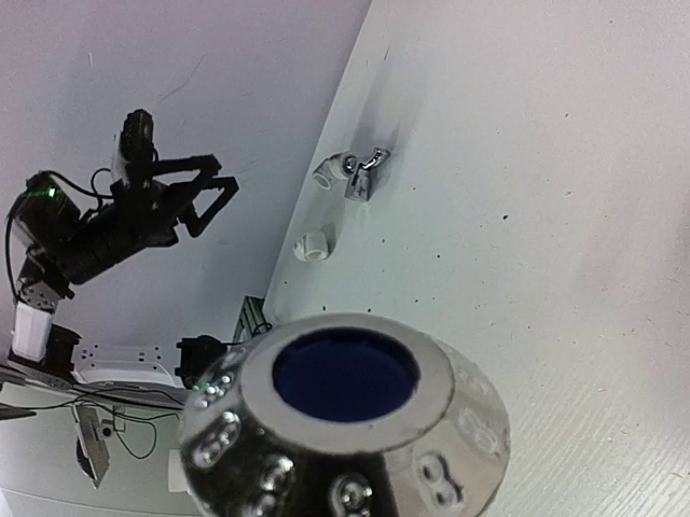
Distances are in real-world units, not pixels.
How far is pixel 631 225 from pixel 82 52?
773 millimetres

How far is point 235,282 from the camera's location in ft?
2.452

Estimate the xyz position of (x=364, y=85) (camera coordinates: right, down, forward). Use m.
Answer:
(0.044, -0.277, 0.548)

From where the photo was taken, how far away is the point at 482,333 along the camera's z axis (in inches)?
10.44

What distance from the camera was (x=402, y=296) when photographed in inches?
14.34

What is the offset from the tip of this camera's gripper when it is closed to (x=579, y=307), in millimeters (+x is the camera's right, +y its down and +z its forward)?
(150, -21, 104)

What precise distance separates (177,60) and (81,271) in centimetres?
42.8

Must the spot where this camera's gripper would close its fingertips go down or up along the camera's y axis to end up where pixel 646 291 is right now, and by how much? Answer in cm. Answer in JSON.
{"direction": "up", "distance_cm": 3.3}

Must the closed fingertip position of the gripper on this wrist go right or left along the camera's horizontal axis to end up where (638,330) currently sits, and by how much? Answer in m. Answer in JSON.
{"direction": "right", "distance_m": 0.168}

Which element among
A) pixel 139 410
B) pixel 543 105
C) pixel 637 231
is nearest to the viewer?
pixel 637 231

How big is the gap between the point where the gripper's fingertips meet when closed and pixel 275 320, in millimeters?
597

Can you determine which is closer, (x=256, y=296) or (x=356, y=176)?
(x=356, y=176)

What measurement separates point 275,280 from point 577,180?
0.592 m

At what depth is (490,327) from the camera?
0.261m

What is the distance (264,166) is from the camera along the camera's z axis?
67.6 cm

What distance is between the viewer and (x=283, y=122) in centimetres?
65.6

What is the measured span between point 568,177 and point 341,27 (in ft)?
1.910

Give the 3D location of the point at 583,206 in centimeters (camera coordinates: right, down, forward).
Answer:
(16.3, -3.5, 20.7)

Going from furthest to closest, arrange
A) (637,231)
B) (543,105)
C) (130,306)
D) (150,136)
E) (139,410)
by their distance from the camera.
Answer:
1. (139,410)
2. (130,306)
3. (150,136)
4. (543,105)
5. (637,231)

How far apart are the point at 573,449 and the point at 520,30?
345 mm

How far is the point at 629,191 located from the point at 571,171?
0.048 metres

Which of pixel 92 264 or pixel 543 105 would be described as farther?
pixel 92 264

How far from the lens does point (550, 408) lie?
0.199m

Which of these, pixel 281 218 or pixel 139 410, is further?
pixel 139 410

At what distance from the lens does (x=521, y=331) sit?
235 millimetres

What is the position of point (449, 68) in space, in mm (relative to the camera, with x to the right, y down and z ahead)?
(124, -212, 363)

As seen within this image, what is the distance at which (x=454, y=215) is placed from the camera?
32.1 centimetres
